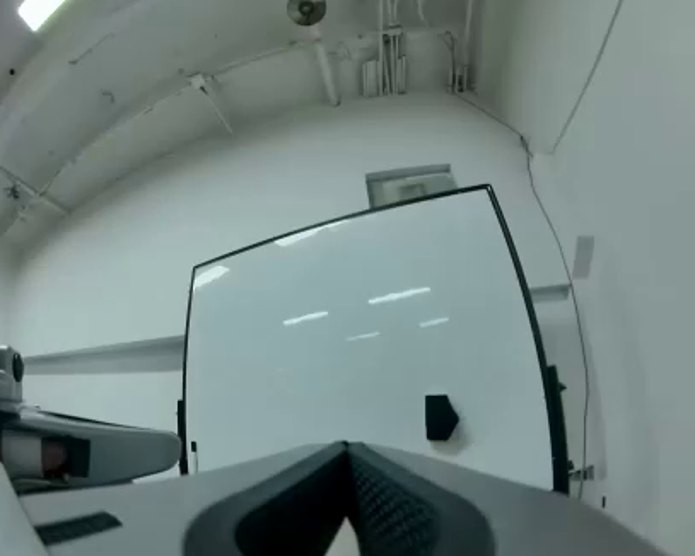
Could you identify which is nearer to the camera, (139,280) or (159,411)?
(159,411)

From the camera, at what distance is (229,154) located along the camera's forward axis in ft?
5.71

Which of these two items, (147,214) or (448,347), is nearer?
(448,347)

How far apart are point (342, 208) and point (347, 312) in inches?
29.73

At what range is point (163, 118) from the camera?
1.67 metres

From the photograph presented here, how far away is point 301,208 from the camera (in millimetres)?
1382

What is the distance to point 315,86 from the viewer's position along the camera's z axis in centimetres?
170.2

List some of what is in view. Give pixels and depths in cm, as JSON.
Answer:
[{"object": "eraser", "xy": [441, 418], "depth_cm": 52.5}]

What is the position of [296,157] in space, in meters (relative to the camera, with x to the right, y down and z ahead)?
(-0.321, -0.767, 1.574)

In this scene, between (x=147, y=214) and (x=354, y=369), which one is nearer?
(x=354, y=369)

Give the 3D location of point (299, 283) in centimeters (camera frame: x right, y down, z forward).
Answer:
(-15.5, 1.8, 82.8)

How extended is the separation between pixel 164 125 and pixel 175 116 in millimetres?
130

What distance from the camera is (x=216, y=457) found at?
0.68 meters

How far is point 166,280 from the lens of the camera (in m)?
1.39

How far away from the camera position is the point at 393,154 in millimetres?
1445

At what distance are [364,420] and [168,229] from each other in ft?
5.73

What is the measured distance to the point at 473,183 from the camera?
1271 mm

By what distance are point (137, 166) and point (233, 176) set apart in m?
1.33
